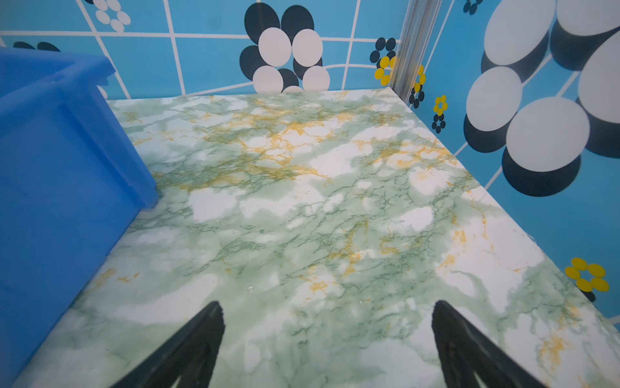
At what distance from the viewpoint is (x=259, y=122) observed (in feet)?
1.037

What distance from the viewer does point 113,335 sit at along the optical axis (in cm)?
14.0

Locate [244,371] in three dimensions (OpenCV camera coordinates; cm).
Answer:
(-4.9, 10.7, 13.5)

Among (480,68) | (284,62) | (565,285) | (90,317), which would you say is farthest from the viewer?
(284,62)

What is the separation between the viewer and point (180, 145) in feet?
0.879

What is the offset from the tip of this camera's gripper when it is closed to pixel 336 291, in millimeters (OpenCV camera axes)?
(12, 26, 77)

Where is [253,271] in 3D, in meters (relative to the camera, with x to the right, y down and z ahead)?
(-0.056, 0.063, 0.176)

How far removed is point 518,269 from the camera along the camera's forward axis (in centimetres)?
19.9

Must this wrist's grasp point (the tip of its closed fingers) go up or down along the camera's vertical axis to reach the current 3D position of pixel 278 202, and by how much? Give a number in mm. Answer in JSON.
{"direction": "up", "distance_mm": 37}

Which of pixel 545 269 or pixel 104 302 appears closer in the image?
pixel 104 302

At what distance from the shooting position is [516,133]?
280mm

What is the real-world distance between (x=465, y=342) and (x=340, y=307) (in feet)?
0.349

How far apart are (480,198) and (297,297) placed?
0.755 feet

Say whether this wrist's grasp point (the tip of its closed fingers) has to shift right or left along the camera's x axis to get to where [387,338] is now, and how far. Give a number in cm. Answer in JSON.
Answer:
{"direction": "right", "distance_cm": 4.6}

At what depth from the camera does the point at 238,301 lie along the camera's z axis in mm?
161

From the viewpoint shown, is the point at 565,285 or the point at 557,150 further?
the point at 557,150

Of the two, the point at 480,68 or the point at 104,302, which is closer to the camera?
the point at 104,302

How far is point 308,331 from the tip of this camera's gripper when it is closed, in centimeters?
7.3

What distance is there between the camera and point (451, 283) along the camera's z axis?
0.605 feet

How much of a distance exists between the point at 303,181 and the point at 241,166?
0.077m

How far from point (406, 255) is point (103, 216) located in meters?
0.246

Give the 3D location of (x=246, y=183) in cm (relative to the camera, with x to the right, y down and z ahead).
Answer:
(-8.3, -0.5, 23.7)

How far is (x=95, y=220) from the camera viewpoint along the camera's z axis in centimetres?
15.8

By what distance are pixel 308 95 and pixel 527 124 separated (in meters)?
0.309

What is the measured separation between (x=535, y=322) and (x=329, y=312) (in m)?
0.162

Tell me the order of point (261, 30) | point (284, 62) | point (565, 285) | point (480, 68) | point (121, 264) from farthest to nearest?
1. point (284, 62)
2. point (261, 30)
3. point (480, 68)
4. point (565, 285)
5. point (121, 264)

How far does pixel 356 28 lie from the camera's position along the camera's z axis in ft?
1.307
